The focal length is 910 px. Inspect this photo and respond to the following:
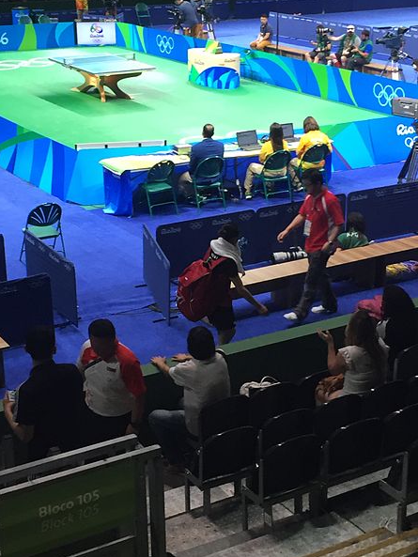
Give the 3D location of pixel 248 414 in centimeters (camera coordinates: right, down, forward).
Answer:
(26, 91, 609)

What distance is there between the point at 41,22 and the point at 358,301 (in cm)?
1877

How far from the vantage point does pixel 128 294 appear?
34.1 ft

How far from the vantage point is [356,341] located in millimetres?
6391

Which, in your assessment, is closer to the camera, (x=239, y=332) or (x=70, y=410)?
(x=70, y=410)

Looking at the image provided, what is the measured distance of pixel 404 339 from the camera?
7.08 m

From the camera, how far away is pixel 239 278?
8.22 meters

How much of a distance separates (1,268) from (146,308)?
161 cm

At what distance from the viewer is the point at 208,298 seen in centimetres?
822

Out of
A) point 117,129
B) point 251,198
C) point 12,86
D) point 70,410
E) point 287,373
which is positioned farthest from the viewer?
point 12,86

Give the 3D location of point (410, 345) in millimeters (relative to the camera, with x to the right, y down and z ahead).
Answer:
(1568, 520, 7133)

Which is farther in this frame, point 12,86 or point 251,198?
point 12,86

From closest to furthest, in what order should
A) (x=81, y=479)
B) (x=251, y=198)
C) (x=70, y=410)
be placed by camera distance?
(x=81, y=479), (x=70, y=410), (x=251, y=198)

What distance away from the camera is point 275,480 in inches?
218

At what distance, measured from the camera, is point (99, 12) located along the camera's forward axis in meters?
30.7

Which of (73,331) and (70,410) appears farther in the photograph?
(73,331)

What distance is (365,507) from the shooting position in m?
5.86

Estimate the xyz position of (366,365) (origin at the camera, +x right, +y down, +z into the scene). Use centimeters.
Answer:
(110, 61, 638)

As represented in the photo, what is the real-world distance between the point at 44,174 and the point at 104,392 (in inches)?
360

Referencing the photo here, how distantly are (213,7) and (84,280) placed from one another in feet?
79.5

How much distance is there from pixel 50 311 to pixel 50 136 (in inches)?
298

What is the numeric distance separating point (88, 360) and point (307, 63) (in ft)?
49.4

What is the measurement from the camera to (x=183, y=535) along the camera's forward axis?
561 centimetres
